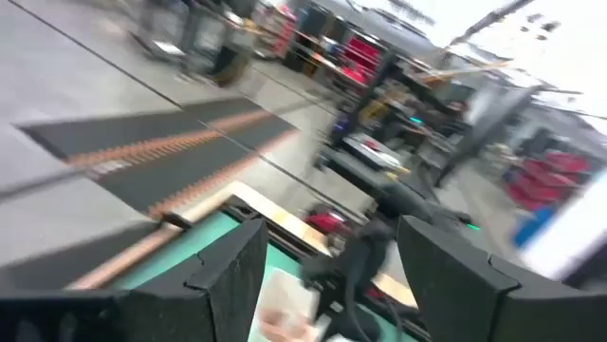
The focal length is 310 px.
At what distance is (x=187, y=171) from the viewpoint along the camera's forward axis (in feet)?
7.568

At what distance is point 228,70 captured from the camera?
4.280 meters

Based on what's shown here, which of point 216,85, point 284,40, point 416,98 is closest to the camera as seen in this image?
point 416,98

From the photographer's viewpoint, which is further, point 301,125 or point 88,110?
point 301,125

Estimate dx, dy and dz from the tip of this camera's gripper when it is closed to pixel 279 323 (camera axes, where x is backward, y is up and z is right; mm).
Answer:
(-472, -265, -61)

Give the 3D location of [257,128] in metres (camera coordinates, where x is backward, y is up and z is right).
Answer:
(-3.585, 0.525, -0.567)

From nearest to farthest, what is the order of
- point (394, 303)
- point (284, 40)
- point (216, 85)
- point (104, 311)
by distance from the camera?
point (104, 311) → point (394, 303) → point (216, 85) → point (284, 40)

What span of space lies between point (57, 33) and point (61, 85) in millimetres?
1273

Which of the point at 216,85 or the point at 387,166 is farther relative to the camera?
the point at 216,85

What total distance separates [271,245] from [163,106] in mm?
2695

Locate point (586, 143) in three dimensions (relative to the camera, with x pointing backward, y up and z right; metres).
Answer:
(-4.277, 0.420, 3.947)

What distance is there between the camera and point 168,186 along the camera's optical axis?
206.9 centimetres

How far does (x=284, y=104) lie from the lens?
4.890 meters

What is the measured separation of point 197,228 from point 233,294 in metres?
0.680

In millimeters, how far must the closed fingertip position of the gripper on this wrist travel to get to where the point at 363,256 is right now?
298

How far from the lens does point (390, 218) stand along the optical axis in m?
0.440

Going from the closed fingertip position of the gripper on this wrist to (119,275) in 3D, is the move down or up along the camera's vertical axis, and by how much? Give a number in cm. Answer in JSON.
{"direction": "down", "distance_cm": 15.2}

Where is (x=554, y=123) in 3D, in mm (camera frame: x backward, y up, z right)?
(-4600, 768, 3758)

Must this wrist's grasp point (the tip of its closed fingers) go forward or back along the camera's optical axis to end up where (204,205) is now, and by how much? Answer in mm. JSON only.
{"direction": "forward", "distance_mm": 667}

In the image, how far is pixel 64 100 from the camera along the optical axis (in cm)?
233.9

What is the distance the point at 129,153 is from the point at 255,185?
3.146ft

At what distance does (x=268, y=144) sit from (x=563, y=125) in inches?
173.56

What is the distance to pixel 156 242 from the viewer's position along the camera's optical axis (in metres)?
0.609

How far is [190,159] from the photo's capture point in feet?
8.069

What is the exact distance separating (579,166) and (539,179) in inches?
21.31

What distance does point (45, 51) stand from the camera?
9.228ft

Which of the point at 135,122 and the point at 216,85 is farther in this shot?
the point at 216,85
